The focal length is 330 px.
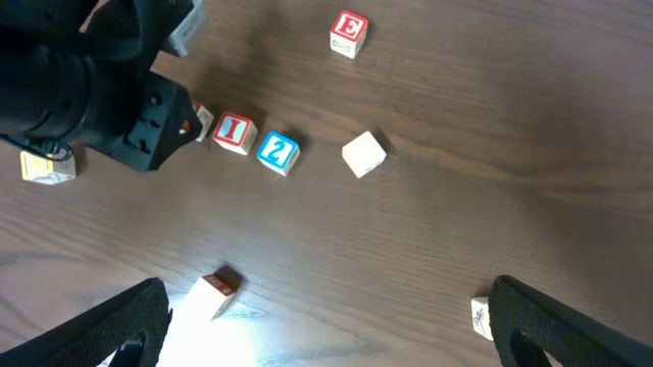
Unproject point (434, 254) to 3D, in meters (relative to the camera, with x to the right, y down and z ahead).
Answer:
(0.107, 0.070, 0.320)

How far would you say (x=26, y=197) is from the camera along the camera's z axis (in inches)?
13.55

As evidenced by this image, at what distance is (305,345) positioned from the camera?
308mm

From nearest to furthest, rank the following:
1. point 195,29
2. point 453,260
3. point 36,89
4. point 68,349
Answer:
point 68,349
point 36,89
point 195,29
point 453,260

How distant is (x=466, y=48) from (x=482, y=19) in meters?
0.041

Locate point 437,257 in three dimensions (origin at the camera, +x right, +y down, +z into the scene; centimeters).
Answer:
(11.0, 7.3, 31.9)

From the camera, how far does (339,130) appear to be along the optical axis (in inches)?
13.68

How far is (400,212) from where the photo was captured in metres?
0.329

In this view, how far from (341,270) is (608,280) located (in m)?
0.252

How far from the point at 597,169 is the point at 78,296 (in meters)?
0.533

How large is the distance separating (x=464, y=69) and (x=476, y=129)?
0.227 ft

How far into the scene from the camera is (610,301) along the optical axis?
1.003ft

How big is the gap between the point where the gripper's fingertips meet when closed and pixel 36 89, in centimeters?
18.2

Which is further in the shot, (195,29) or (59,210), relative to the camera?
(59,210)

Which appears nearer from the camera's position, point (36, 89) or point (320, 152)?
point (36, 89)

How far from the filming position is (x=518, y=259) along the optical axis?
31.6 centimetres

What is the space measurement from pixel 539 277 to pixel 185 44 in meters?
0.369

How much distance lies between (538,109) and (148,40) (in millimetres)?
364

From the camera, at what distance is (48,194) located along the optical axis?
1.130ft

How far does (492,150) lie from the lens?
33.8cm

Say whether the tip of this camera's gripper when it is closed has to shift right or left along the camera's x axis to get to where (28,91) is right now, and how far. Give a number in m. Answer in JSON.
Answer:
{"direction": "left", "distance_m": 0.147}

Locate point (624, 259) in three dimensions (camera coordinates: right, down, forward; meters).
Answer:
(0.287, 0.074, 0.312)

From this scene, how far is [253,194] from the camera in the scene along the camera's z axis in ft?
1.108

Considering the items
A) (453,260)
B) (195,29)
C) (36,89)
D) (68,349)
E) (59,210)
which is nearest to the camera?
(68,349)

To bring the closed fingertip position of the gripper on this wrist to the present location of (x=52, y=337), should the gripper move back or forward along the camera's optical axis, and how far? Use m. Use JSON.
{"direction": "back", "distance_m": 0.033}

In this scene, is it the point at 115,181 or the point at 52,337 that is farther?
the point at 115,181

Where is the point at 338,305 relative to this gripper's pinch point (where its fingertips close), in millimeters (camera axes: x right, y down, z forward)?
(14, 82, 219)
